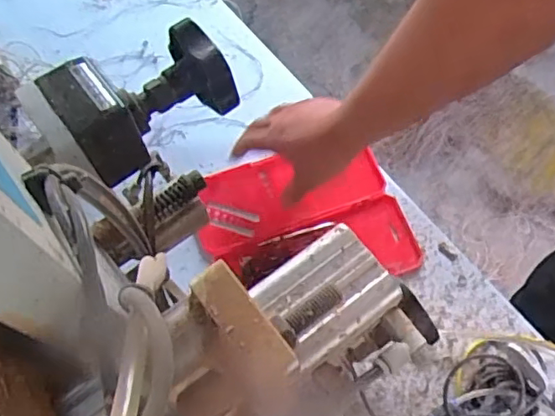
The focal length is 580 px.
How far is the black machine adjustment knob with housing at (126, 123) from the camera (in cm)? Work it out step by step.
Opposite edges: (72, 136), (214, 44)
Actual size ≈ 9.6 cm
Size in pixels = √((214 - 72)² + (136 - 44)²) = 169 px
Depth = focal length × actual size / size in pixels = 580 × 9.6 / 169 = 32.9 cm
